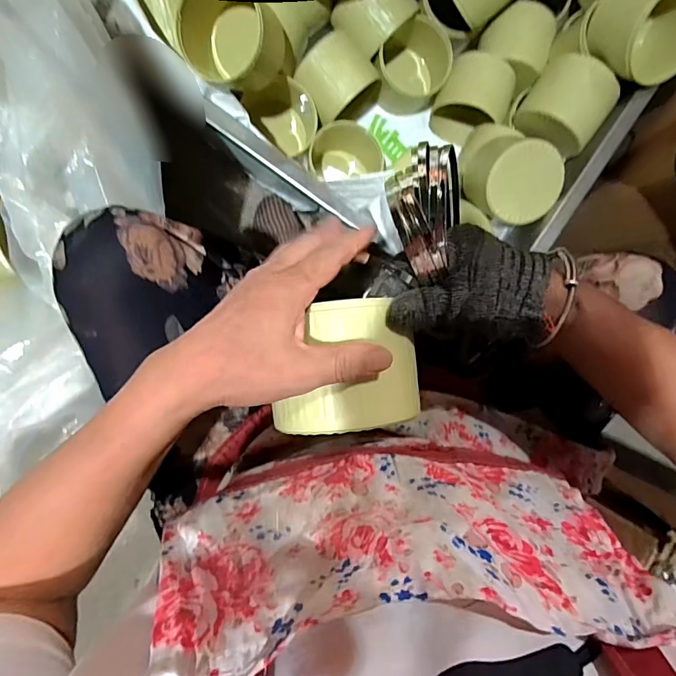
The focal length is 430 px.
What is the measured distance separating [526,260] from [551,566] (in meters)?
0.169

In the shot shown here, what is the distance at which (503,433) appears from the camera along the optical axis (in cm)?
38.8

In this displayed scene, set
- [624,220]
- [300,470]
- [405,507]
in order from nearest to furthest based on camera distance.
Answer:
[405,507] < [300,470] < [624,220]

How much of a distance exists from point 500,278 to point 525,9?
576 mm

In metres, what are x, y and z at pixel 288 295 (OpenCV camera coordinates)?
(-0.028, -0.024, 0.244)

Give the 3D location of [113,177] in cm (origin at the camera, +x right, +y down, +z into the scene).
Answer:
(-22.5, -16.1, 43.6)

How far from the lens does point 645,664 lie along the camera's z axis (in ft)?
0.512

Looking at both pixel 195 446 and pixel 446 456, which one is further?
pixel 195 446

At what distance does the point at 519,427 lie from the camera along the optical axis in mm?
389

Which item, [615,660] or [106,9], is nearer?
[615,660]

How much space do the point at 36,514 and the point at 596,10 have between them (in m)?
0.764

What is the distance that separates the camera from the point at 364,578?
173 millimetres

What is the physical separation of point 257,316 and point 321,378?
0.050 metres

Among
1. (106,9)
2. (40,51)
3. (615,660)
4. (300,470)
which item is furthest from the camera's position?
(106,9)

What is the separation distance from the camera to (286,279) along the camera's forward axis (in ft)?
0.810

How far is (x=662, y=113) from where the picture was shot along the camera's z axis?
577 millimetres

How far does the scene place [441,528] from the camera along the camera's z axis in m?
0.188

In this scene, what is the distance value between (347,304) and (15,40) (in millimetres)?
368

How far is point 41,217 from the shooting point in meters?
0.400

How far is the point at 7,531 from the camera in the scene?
24.9 cm

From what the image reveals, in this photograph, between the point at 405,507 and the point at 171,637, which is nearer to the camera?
the point at 171,637

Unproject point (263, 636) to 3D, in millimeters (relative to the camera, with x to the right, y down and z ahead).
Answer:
(-28, 112, 163)

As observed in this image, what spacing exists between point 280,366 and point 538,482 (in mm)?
170
